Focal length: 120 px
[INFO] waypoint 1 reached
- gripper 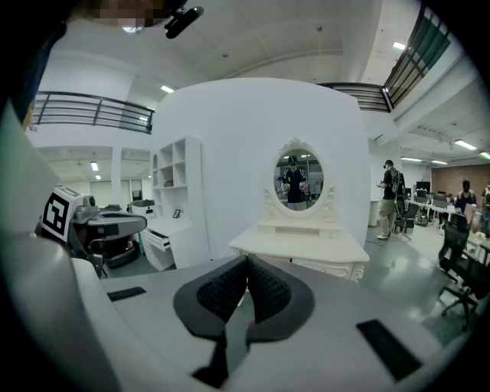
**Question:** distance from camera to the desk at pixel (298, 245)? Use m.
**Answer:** 0.775 metres

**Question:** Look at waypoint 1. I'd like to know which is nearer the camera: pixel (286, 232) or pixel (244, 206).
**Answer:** pixel (286, 232)

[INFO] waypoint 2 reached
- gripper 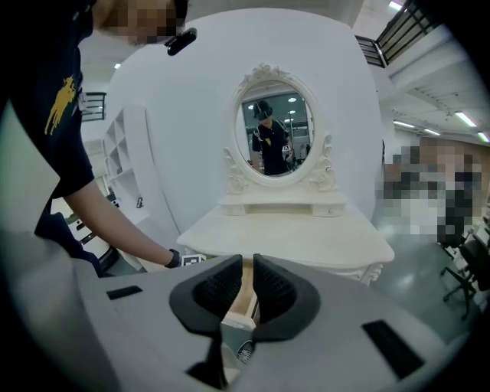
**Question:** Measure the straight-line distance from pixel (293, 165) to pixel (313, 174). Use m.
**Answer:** 0.121 metres

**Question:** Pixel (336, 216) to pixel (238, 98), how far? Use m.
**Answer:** 0.842 metres

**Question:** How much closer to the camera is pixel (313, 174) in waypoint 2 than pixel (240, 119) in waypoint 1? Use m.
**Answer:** 0.594 metres

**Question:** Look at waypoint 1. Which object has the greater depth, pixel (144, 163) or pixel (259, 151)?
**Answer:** pixel (144, 163)

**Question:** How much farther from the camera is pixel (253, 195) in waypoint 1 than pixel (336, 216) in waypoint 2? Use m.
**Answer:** 0.703 metres

